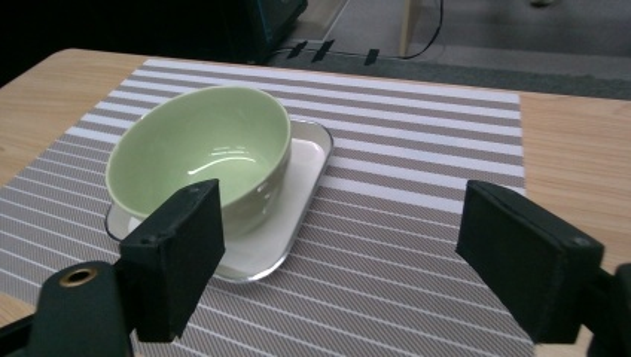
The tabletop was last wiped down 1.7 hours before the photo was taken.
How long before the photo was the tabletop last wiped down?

It was last wiped down 1.7 hours before the photo was taken.

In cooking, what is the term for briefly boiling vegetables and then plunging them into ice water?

Blanching

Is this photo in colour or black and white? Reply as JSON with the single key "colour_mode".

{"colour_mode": "colour"}

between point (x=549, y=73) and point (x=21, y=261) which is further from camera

point (x=549, y=73)

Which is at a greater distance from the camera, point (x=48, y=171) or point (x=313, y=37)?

point (x=313, y=37)

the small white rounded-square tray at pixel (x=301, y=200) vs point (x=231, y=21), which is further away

point (x=231, y=21)

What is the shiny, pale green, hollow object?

A bowl

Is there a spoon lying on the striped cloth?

No, there is no spoon on the striped cloth.

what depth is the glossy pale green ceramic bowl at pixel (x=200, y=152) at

27.1 cm

